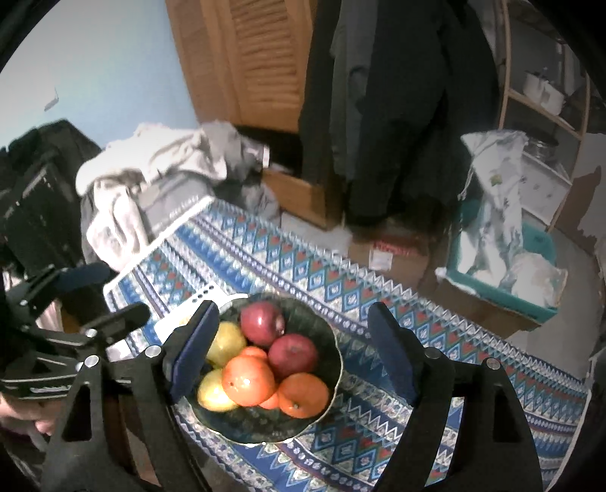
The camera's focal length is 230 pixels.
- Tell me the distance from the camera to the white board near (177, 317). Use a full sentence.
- The depth at the white board near (177, 317) is 394mm.
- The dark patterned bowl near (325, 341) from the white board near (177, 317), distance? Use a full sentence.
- The distance separating the dark patterned bowl near (325, 341) and the white board near (177, 317) is roughly 280mm.
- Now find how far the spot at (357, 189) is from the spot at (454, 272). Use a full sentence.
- The spot at (454, 272) and the spot at (357, 189) sit about 296mm from each other.
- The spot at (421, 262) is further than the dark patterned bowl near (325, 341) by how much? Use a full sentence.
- Measured from the camera, the spot at (421, 262) sits behind the dark patterned bowl near (325, 341) by 336mm.
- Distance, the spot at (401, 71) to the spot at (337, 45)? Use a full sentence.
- The distance from the spot at (401, 71) to the spot at (337, 45) is 158mm.
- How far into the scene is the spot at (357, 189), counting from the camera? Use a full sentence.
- The distance from the camera to the spot at (357, 189) is 538mm.
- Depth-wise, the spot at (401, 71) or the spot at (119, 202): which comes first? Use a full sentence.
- Depth-wise, of the spot at (401, 71) and the spot at (119, 202), the nearer is the spot at (401, 71).
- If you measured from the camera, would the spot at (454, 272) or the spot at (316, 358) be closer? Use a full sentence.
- For the spot at (454, 272) versus the spot at (316, 358), closer to the camera is the spot at (316, 358).
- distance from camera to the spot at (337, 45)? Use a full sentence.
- The distance from the camera to the spot at (337, 45) is 368mm.
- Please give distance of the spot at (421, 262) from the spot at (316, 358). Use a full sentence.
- Measured in 3D, the distance from the spot at (421, 262) to the spot at (316, 358) is 514mm.
